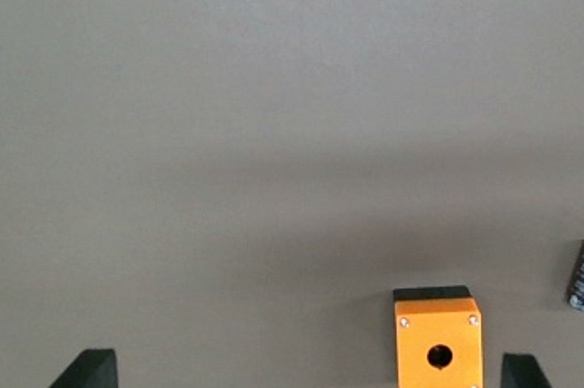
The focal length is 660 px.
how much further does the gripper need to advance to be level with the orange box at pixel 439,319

37.9 cm

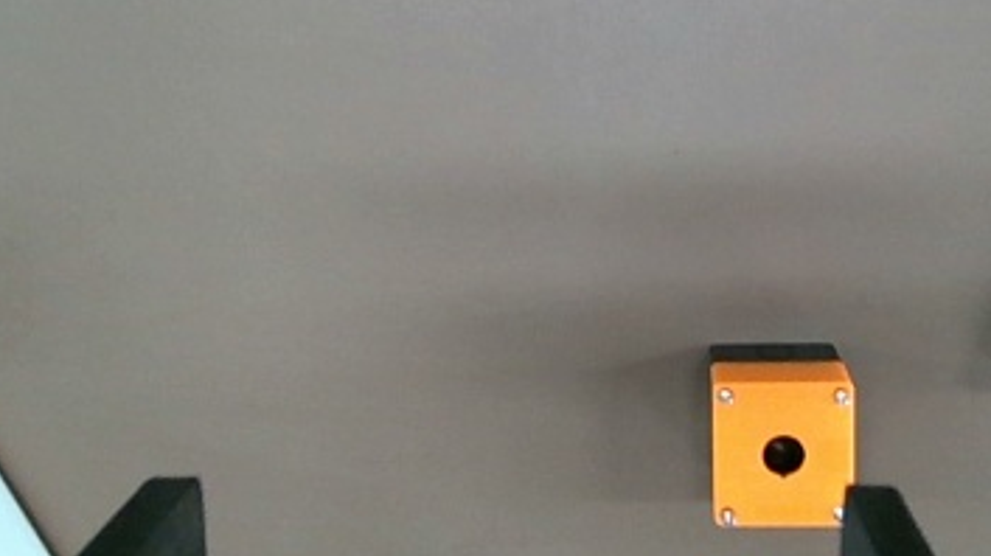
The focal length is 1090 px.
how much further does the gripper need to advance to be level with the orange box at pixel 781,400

38.2 cm

